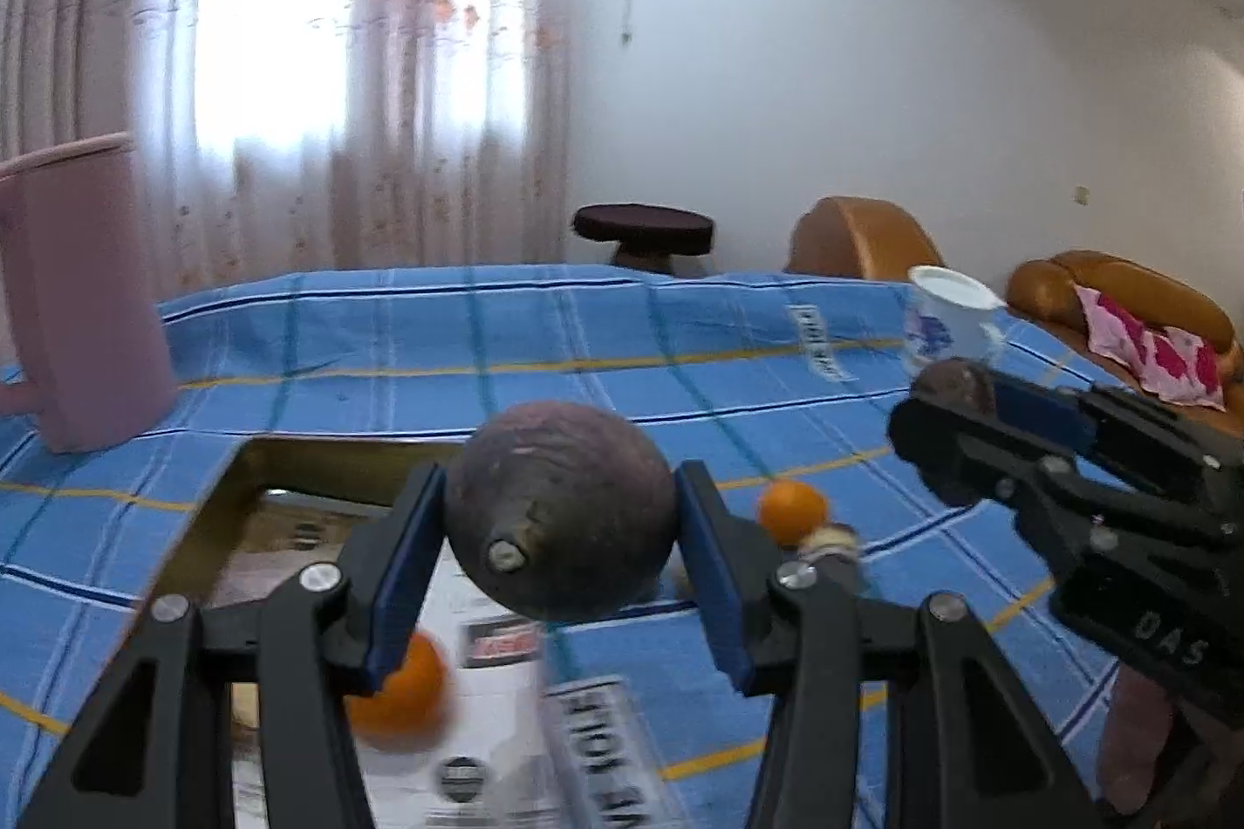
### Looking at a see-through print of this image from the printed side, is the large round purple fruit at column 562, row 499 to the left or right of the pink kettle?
Right

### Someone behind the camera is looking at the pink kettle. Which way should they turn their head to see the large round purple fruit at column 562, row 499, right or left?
Right

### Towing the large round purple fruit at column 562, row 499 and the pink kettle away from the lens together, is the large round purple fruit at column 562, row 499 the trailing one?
Yes

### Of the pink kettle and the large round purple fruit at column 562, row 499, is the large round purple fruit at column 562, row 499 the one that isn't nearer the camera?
No

